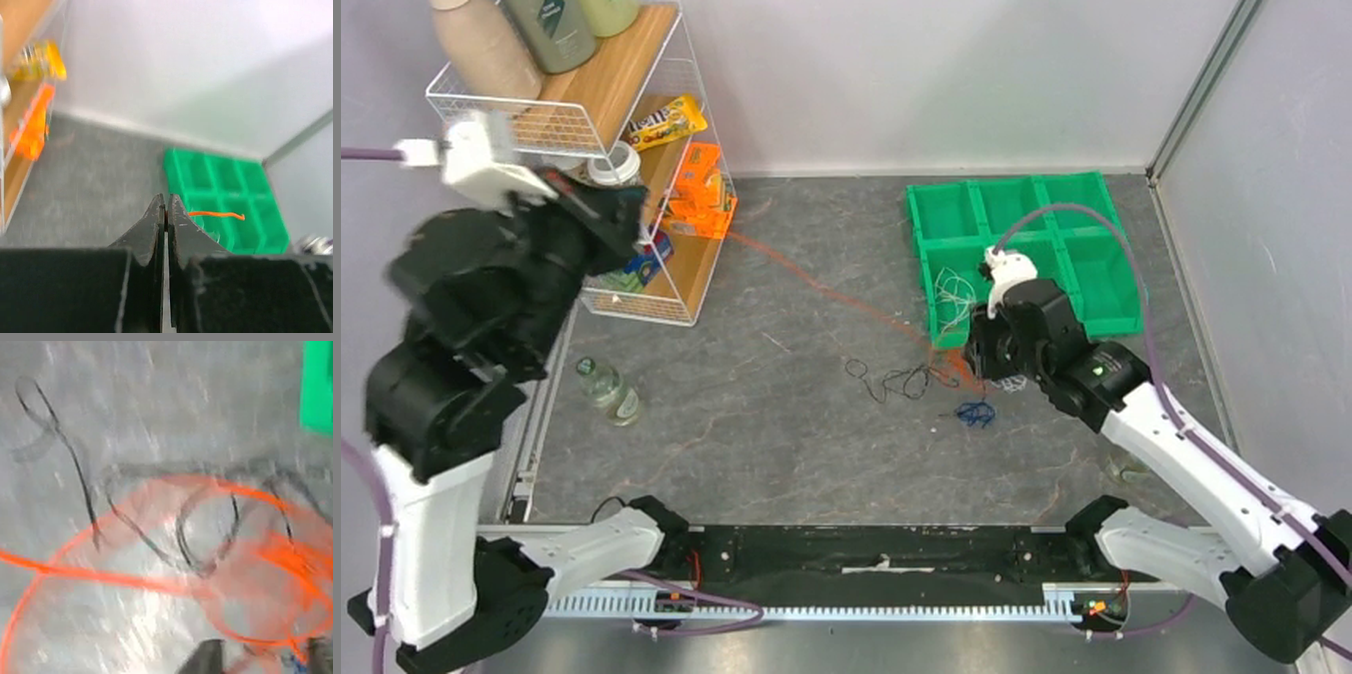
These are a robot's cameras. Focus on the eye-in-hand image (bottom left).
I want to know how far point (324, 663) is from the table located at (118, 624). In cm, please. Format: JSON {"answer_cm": 22.3}
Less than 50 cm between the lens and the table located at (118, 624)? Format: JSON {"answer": true}
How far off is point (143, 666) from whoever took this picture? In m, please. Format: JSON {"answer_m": 0.328}
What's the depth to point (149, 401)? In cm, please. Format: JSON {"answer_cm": 34.1}
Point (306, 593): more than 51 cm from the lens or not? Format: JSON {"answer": false}
